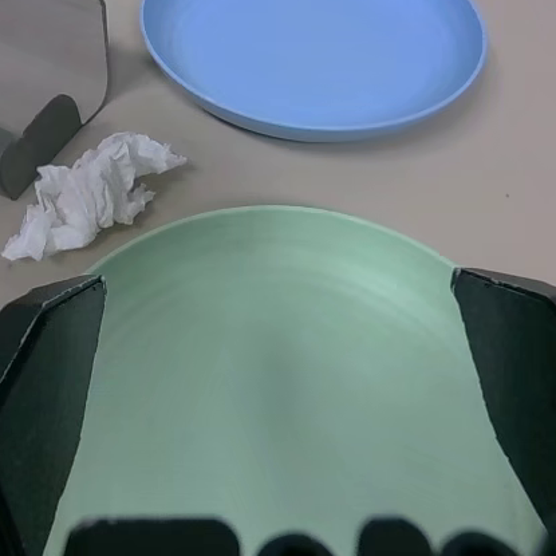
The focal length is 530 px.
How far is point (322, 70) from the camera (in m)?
0.29
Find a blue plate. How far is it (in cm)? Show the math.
Location: (300, 34)
Edge pixels: (143, 26), (485, 45)
Size in the image = √((485 − 143)² + (45 − 26)²) = 343 px
Real size ≈ 18.4 cm
Depth = focal length × real size ÷ size in the image = 530 × 18.4 ÷ 343 = 28.4 cm
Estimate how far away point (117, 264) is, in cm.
20.2
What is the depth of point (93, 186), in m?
0.23
